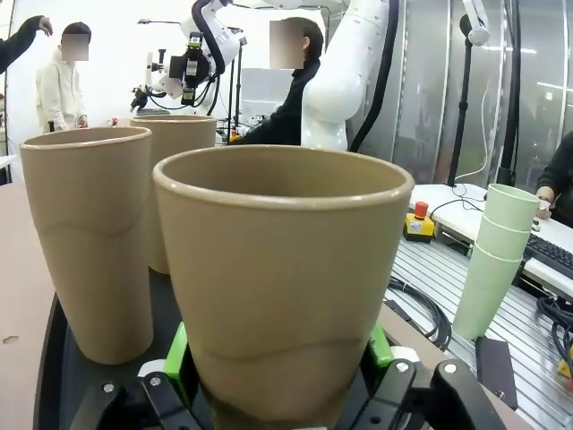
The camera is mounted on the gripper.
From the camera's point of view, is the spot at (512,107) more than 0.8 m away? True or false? False
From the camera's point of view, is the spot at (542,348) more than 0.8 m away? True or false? False
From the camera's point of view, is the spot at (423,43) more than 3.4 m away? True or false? False
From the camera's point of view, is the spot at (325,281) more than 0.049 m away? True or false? True
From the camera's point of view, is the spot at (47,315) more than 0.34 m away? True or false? False
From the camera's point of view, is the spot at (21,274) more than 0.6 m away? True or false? False
